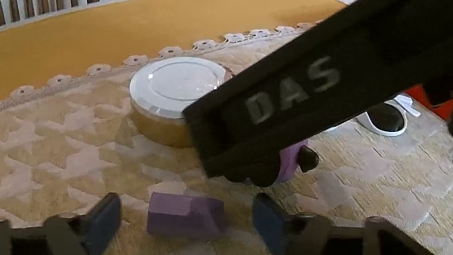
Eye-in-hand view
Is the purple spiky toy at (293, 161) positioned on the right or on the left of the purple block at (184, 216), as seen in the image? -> right
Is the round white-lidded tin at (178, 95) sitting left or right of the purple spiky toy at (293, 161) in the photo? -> left
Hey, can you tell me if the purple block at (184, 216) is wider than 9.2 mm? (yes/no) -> yes
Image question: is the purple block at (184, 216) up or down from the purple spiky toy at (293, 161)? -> down
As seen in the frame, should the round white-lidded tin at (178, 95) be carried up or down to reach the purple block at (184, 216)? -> down
